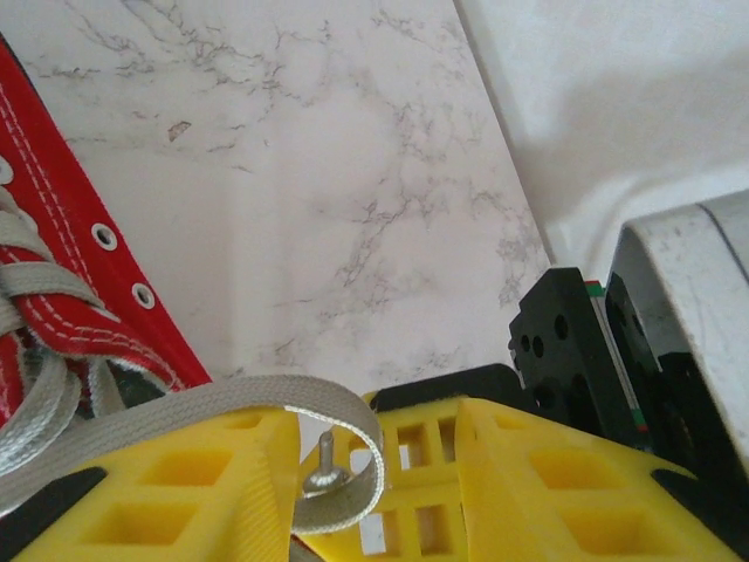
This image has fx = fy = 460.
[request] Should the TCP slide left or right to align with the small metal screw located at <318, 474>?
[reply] left
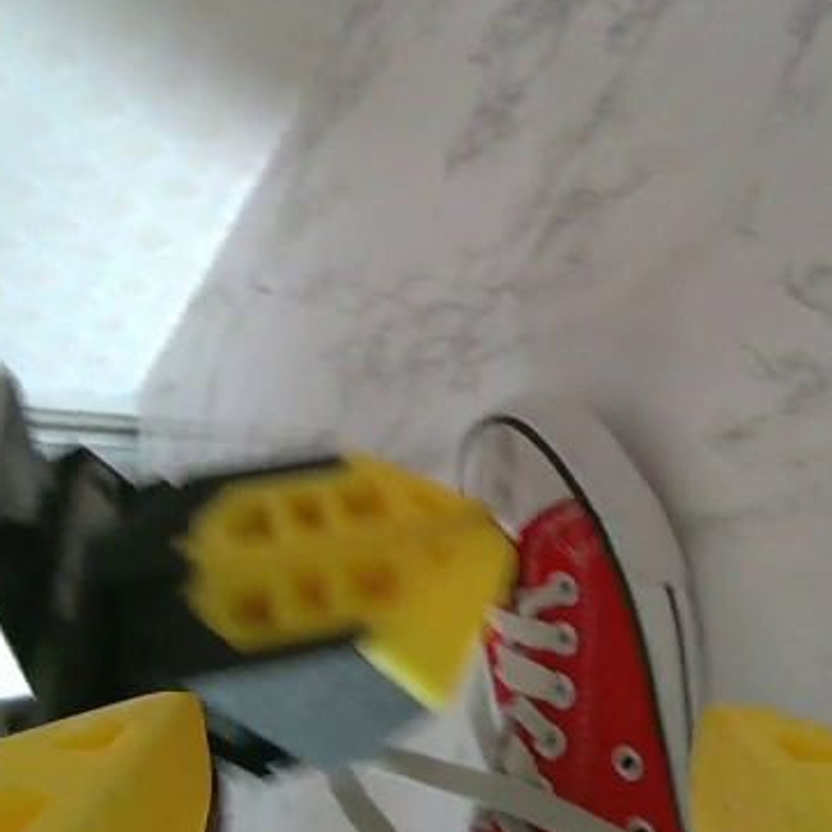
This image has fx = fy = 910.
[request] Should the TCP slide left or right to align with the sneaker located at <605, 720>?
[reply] right
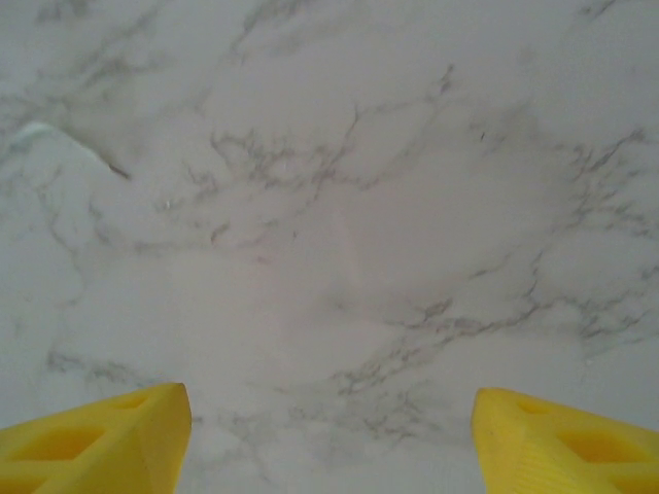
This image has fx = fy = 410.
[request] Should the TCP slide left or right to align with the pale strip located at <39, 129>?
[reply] left
